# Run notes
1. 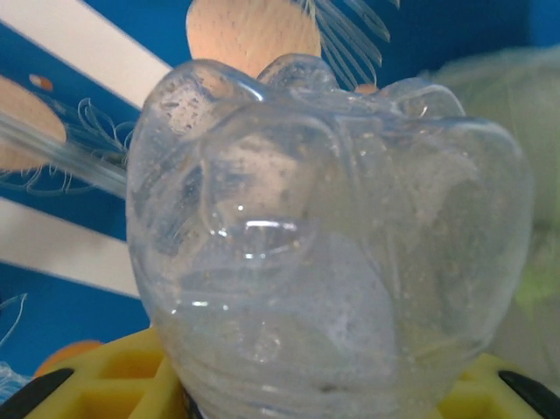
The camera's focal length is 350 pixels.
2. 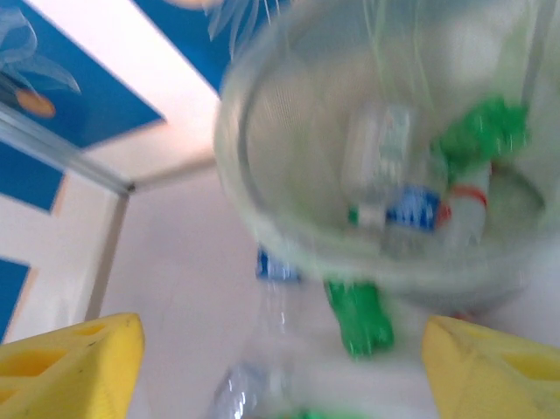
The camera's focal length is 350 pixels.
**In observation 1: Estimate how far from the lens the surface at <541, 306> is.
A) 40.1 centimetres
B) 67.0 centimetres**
A) 40.1 centimetres

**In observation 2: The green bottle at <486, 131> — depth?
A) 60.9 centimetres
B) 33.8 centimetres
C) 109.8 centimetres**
B) 33.8 centimetres

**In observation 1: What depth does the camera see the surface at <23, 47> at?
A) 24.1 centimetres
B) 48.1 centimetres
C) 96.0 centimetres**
B) 48.1 centimetres

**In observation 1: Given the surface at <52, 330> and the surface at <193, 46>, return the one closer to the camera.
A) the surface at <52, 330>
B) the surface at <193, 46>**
B) the surface at <193, 46>

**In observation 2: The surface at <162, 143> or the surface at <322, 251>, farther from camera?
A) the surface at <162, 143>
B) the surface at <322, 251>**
A) the surface at <162, 143>

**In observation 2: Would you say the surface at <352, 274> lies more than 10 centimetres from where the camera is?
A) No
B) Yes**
B) Yes

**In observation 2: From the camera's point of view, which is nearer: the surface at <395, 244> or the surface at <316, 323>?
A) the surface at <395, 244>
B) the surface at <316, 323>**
A) the surface at <395, 244>

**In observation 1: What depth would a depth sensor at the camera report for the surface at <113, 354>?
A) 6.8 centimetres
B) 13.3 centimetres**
A) 6.8 centimetres

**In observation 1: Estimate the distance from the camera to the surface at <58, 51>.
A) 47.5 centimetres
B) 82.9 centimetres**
A) 47.5 centimetres

